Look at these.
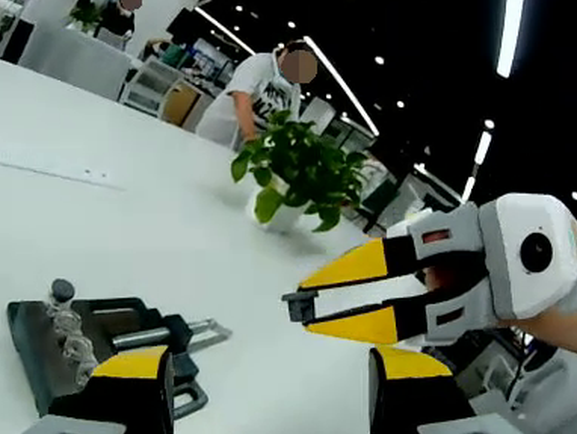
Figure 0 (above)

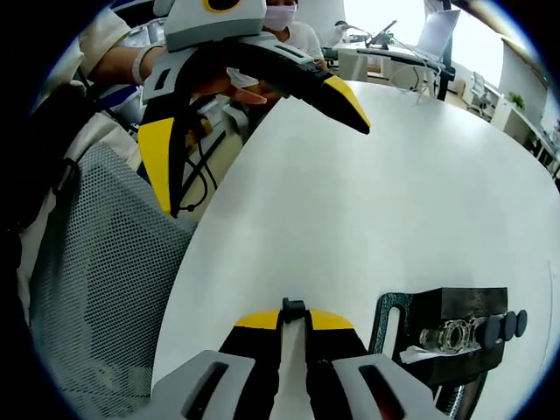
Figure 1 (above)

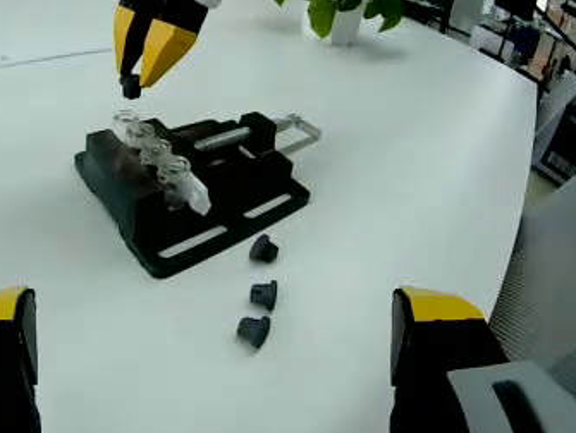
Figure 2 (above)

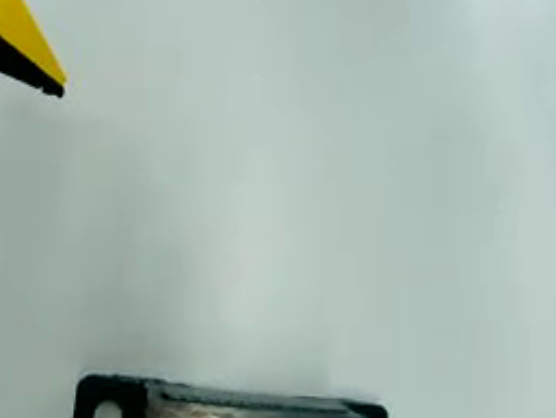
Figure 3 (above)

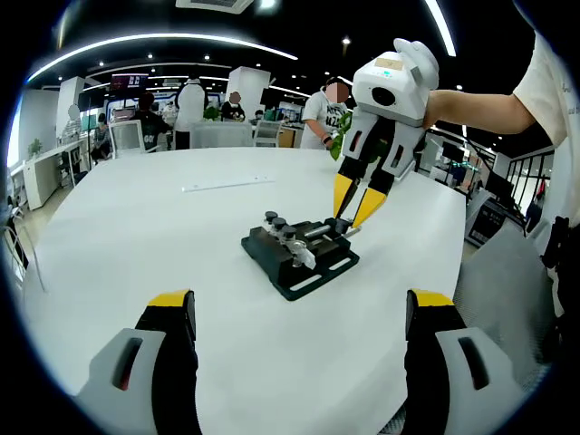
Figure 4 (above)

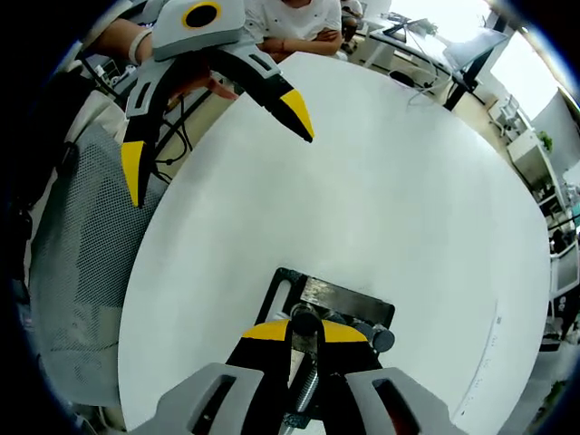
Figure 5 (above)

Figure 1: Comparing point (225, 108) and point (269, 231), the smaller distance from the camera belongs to point (269, 231).
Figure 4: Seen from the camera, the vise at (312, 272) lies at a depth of 264 mm.
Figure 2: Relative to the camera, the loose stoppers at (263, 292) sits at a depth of 216 mm.
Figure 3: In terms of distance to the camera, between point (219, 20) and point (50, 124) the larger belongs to point (219, 20).
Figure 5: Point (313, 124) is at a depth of 253 mm.
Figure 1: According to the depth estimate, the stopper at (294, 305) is 118 mm from the camera.
